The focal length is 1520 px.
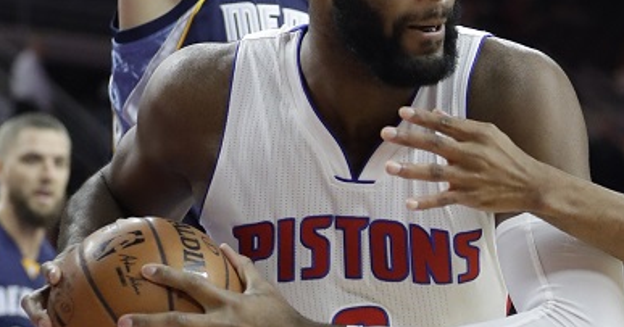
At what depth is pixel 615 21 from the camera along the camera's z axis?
19304 mm

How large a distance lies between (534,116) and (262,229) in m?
0.62

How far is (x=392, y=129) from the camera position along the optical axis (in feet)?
8.95

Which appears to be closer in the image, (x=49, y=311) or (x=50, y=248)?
(x=49, y=311)

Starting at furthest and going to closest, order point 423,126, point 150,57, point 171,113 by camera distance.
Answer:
point 150,57, point 171,113, point 423,126

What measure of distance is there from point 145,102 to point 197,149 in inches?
7.0

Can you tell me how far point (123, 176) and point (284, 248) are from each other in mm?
452

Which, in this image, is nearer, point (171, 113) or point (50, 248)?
point (171, 113)

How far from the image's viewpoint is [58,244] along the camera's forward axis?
343 centimetres

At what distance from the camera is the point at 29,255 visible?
21.1ft

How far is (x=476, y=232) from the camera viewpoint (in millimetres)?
3108

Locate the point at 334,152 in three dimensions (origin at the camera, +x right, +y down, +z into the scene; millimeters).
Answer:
(48, -24, 3196)

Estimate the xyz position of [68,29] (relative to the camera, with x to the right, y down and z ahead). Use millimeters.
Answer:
(-2589, -1426, 16306)

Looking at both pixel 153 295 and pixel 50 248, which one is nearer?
pixel 153 295

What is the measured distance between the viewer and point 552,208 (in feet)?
9.02

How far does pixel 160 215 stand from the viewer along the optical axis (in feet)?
11.3

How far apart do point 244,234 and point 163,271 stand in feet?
1.69

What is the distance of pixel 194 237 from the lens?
2.86 meters

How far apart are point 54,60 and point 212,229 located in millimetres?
13107

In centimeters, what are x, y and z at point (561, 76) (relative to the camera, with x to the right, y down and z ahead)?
(52, -18, 311)

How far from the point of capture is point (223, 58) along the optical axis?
333cm

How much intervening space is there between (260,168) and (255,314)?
1.78 feet

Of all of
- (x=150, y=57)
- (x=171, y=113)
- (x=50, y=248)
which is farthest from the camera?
(x=50, y=248)
